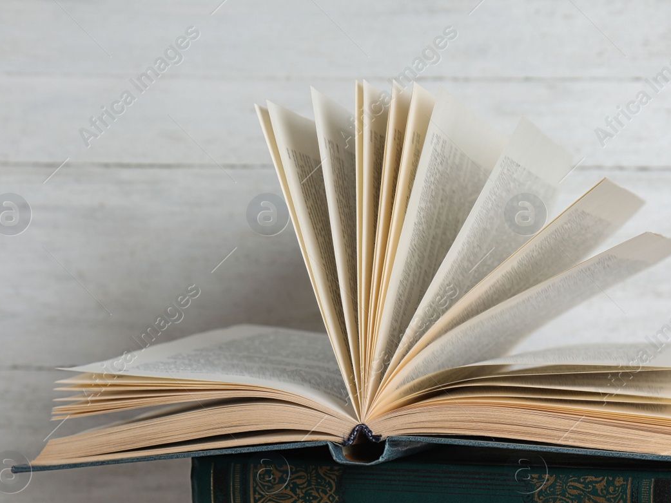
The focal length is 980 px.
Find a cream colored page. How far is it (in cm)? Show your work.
Position in the image: (434, 213)
Opposite edges: (370, 393), (469, 113)
Size in pixels = √((469 - 370)² + (393 - 113)²) = 297 px
True size ≈ 11.9 cm
Depth = focal length · true size / size in pixels = 980 · 11.9 / 297 = 39.3 cm
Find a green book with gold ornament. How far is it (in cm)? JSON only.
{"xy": [481, 494], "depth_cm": 37.1}
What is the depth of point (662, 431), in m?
0.344
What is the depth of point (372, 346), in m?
0.363
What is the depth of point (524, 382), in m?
0.363
